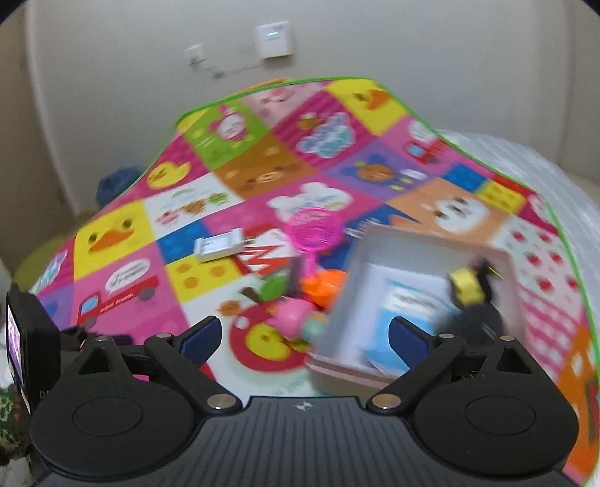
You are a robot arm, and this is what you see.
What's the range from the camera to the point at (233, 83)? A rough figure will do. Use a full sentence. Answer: The point at (233, 83) appears at a camera distance of 1106 millimetres.
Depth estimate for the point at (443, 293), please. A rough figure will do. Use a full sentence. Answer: The range from the camera to the point at (443, 293) is 323 millimetres.
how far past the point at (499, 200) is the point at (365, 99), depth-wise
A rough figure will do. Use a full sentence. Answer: The point at (365, 99) is farther from the camera than the point at (499, 200) by 184 millimetres.
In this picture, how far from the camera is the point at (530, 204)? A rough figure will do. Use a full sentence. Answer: Along the camera's viewing axis, the point at (530, 204) is 458 millimetres out.
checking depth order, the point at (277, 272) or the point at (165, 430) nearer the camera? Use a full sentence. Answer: Of the point at (277, 272) and the point at (165, 430), the camera is closer to the point at (165, 430).
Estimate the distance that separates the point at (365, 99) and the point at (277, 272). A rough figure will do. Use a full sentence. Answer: Taking depth into account, the point at (365, 99) and the point at (277, 272) are 573 millimetres apart.
